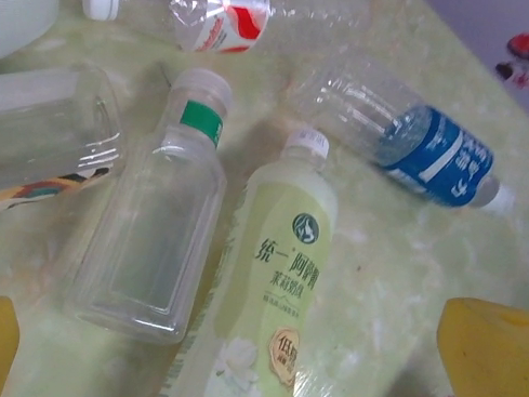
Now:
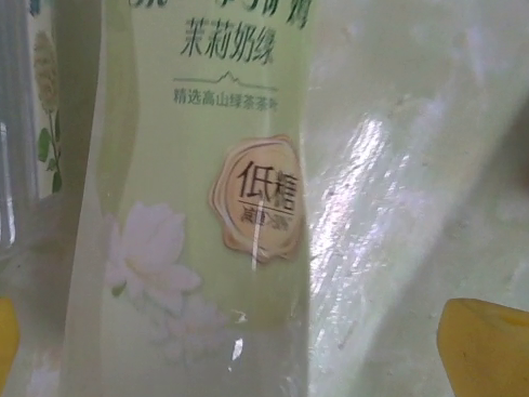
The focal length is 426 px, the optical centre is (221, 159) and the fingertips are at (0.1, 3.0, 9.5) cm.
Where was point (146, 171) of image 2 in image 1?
[244, 324]
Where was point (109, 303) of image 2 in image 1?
[213, 378]
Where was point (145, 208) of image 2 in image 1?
[240, 339]
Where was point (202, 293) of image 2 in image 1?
[257, 384]
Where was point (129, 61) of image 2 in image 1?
[246, 277]
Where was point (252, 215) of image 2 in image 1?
[281, 359]
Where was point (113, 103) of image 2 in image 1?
[232, 291]
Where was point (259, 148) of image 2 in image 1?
[288, 331]
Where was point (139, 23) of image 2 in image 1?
[255, 264]
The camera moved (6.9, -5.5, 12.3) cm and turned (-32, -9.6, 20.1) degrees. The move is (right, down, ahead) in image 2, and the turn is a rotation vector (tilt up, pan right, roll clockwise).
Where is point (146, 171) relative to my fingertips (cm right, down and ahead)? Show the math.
In image 1: (244, 324)
Lens distortion: small
Corrected for the turn = (244, 324) rotated by (32, 9.6, -20.1) degrees = (328, 52)
Disparity in x = 328 - 146 = 182 px
Pixels from centre = 328 - 221 = 107 px
Depth = (focal length · move right - pixels from centre · move ahead) / disparity = (426 · 6.9 - 107 · 12.3) / 182 = (2939.4 - 1316.1) / 182 = 1623.3 / 182 = 8.9 cm
Right of the camera = (x - centre x) · depth / focal length = (146 - 221) · 8.9 / 426 = -1.6 cm
Down from the camera = (y - centre y) · depth / focal length = (171 - 159) · 8.9 / 426 = 0.3 cm
Offset = (right, down, depth) - fingertips = (-1.6, 0.3, 8.9) - (0.1, 3.0, 9.5) = (-1.7, -2.7, -0.6) cm
Between the fingers? no
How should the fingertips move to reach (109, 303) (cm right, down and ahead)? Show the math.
In image 1: (213, 378)
Lens distortion: small
Corrected for the turn = (213, 378) rotated by (32, 9.6, -20.1) degrees = (312, 107)
Disparity in x = 312 - 109 = 203 px
Pixels from centre = 312 - 221 = 91 px
Depth = (focal length · move right - pixels from centre · move ahead) / disparity = (426 · 6.9 - 91 · 12.3) / 203 = (2939.4 - 1119.3) / 203 = 1820.1 / 203 = 9.0 cm
Right of the camera = (x - centre x) · depth / focal length = (109 - 221) · 9.0 / 426 = -2.4 cm
Down from the camera = (y - centre y) · depth / focal length = (303 - 159) · 9.0 / 426 = 3.0 cm
Offset = (right, down, depth) - fingertips = (-2.4, 3.0, 9.0) - (0.1, 3.0, 9.5) = (-2.5, 0.0, -0.5) cm
Between the fingers? maybe
